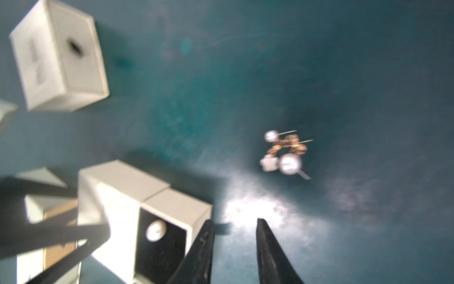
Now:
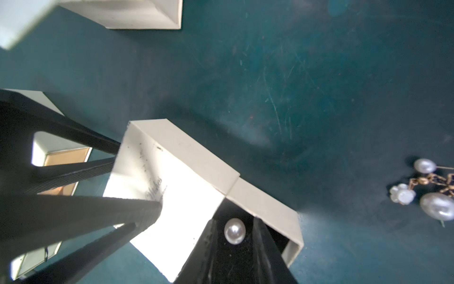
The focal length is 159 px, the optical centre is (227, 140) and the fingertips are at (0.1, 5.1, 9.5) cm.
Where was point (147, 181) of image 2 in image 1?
[97, 210]
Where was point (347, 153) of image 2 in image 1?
[227, 145]
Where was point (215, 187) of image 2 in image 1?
[135, 199]
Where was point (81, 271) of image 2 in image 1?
[54, 273]
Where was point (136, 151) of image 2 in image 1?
[86, 190]
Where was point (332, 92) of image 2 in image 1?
[202, 104]
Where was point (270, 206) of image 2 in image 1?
[182, 205]
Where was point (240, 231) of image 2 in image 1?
[159, 230]
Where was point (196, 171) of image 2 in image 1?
[123, 190]
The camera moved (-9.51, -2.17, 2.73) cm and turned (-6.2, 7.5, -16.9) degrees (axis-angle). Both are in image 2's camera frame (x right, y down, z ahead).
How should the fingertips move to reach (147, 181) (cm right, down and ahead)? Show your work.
Match in image 1: (97, 210)
Lens distortion: small
With the camera's turn undone = (97, 210) rotated by (6.2, -7.5, 16.9) degrees = (48, 151)
Disparity in x = 48 - 147 = -99 px
Pixels from centre = 48 - 227 = -179 px
Depth = (focal length × move right - pixels from centre × move ahead) / disparity = (159 × (-9.51) - (-179) × 2.73) / (-99) = (-1512.09 - (-488.67)) / (-99) = -1023.42 / (-99) = 10.3 cm
Right of the camera ≈ -5.2 cm
Down from the camera ≈ 2.5 cm
From the fingertips = (right, down, depth) - fingertips = (-5.2, 2.5, 10.3) - (0.1, 5.1, 9.5) = (-5.3, -2.6, 0.8) cm
Between the fingers? no
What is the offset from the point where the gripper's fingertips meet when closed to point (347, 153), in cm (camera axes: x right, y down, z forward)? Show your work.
Match in image 1: (227, 145)
Lens distortion: small
With the camera's turn undone = (227, 145) rotated by (6.2, -7.5, 16.9) degrees = (207, 125)
Disparity in x = 207 - 347 = -140 px
Pixels from centre = 207 - 227 = -20 px
Depth = (focal length × move right - pixels from centre × move ahead) / disparity = (159 × (-9.51) - (-20) × 2.73) / (-140) = (-1512.09 - (-54.6)) / (-140) = -1457.49 / (-140) = 10.4 cm
Right of the camera = (x - centre x) × depth / focal length = (347 - 227) × 10.4 / 159 = 7.8 cm
Down from the camera = (y - centre y) × depth / focal length = (153 - 140) × 10.4 / 159 = 0.9 cm
From the fingertips = (right, down, depth) - fingertips = (7.8, 0.9, 10.4) - (0.1, 5.1, 9.5) = (7.7, -4.2, 0.9) cm
Between the fingers? no
